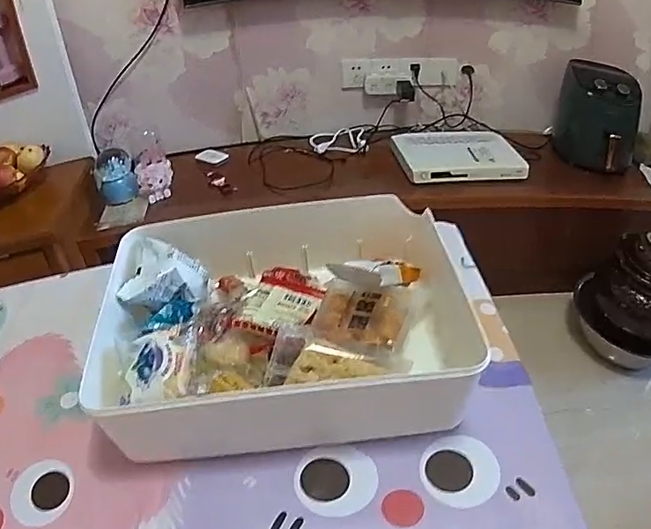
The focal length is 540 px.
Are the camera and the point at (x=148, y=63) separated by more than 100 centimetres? yes
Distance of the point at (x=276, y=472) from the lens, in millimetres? 400 millimetres.
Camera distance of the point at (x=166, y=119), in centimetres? 150.2 centimetres, roughly.
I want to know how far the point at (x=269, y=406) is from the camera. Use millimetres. I'd estimate 366 millimetres.
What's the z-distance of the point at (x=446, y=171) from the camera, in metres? Approximately 1.318 metres.
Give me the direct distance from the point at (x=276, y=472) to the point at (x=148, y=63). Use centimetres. approx 131.5 centimetres
